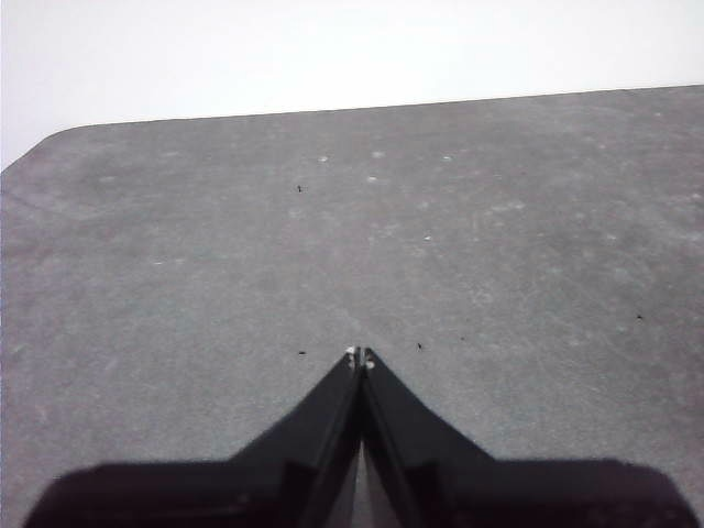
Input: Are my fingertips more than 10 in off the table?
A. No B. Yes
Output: A. No
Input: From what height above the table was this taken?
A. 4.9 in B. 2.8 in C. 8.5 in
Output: C. 8.5 in
